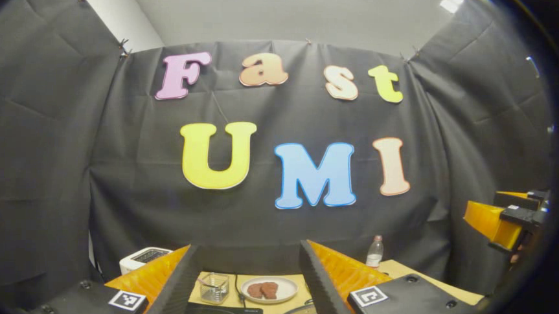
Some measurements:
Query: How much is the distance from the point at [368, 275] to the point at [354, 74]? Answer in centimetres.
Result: 121.0
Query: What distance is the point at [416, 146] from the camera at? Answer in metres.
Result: 1.012
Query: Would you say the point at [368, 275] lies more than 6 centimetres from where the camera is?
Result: yes
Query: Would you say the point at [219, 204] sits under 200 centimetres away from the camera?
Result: yes
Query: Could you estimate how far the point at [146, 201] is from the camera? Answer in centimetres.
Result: 78.6
